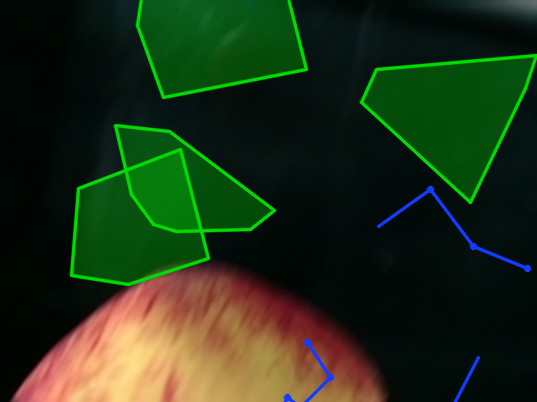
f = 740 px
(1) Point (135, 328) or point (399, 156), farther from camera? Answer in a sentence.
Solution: I'd go with point (399, 156).
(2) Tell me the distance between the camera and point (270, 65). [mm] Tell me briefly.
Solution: Depth: 304 millimetres.
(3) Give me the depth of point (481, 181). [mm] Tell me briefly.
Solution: Somewhere near 322 millimetres.
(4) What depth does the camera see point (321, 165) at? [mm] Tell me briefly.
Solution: Roughly 319 millimetres from the viewpoint.
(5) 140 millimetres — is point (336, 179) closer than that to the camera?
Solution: No
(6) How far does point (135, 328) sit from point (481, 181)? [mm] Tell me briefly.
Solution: Estimated: 242 millimetres.
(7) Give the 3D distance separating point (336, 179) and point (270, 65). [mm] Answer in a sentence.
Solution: It's about 58 millimetres.
